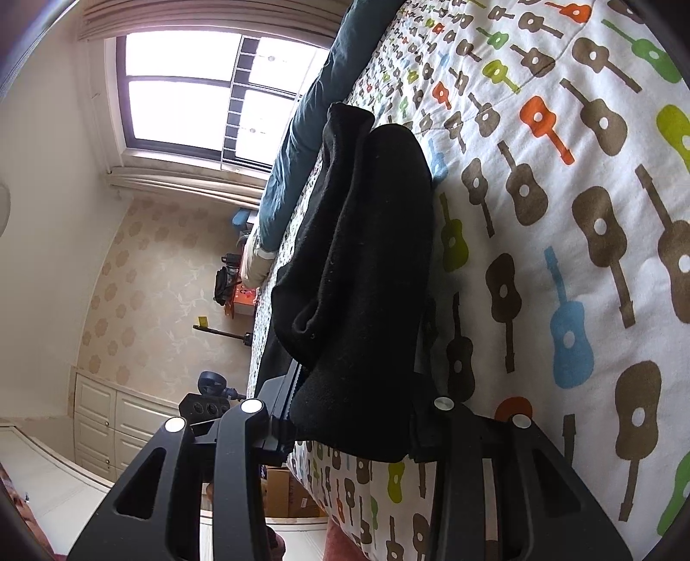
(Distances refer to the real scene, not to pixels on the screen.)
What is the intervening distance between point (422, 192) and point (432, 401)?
0.088 meters

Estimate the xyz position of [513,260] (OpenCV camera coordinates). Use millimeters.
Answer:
(70, -12, 96)

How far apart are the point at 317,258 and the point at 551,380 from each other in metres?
0.099

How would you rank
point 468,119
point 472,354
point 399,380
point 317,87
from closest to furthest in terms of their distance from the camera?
1. point 399,380
2. point 472,354
3. point 468,119
4. point 317,87

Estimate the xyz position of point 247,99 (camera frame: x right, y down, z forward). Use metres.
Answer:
(-0.718, -1.340, 1.400)

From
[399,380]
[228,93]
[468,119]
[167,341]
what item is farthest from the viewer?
[167,341]

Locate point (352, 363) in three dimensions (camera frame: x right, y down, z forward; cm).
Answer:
(0.1, 2.3, 8.0)

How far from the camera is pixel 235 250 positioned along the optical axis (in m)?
2.438

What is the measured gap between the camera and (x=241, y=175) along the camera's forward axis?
2.032 meters

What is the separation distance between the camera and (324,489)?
0.724 ft

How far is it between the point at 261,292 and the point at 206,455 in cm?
143.8

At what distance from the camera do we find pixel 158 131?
156.4 cm

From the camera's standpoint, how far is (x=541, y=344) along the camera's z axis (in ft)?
0.249

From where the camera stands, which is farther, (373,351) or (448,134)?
(448,134)

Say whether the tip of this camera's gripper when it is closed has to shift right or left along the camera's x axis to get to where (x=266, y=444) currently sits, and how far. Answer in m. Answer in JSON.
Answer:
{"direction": "left", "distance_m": 0.027}

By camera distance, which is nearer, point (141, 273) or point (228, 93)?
point (228, 93)

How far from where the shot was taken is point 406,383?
0.083 metres

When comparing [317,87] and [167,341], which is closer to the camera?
[317,87]

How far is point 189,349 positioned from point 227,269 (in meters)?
0.831

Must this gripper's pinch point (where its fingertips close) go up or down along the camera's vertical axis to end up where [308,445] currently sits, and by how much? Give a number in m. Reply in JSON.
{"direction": "down", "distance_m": 0.155}

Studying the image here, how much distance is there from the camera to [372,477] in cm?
14.5

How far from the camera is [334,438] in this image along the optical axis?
7.4 cm

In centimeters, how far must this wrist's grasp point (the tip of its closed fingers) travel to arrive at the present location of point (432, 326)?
4.8

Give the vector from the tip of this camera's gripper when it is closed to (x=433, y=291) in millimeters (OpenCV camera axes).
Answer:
(46, -35, 14)

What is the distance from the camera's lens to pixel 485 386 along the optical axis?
0.096 m

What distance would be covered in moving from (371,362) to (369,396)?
0.036ft

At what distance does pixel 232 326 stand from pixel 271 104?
1.905 metres
